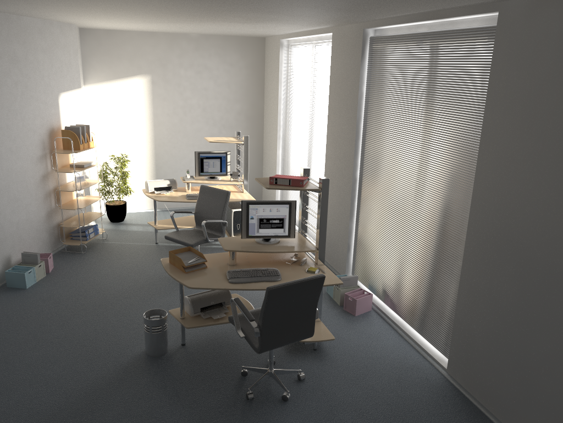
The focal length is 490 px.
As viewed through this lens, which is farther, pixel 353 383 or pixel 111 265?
pixel 111 265

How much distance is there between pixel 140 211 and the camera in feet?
28.1

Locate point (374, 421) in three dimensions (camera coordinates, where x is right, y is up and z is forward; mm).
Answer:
(692, -1566, 3641)

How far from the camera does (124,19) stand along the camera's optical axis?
18.5 feet

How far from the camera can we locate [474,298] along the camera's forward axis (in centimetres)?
383

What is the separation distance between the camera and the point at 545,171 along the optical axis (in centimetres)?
312

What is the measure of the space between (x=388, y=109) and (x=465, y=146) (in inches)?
48.8

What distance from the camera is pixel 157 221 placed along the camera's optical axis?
7168 mm

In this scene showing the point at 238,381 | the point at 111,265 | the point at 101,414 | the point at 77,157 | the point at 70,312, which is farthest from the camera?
the point at 77,157

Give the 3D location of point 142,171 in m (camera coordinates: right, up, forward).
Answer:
(-2.40, 0.69, 8.42)

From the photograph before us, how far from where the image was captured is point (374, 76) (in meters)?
5.19

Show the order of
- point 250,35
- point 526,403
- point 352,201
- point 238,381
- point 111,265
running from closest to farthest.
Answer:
point 526,403
point 238,381
point 352,201
point 111,265
point 250,35

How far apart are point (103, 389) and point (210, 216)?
2.58 m

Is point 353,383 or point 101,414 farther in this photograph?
point 353,383

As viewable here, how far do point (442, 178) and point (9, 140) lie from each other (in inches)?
188

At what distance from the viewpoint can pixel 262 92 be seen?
343 inches

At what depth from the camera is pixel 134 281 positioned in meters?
5.85

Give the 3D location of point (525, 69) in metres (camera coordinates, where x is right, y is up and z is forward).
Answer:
(1.61, 0.94, 3.21)

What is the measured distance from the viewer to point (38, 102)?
6.10 meters

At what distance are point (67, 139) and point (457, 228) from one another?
500 cm

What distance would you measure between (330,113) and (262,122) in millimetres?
2926

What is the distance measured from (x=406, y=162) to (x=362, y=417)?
7.74ft

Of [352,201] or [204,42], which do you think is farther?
[204,42]
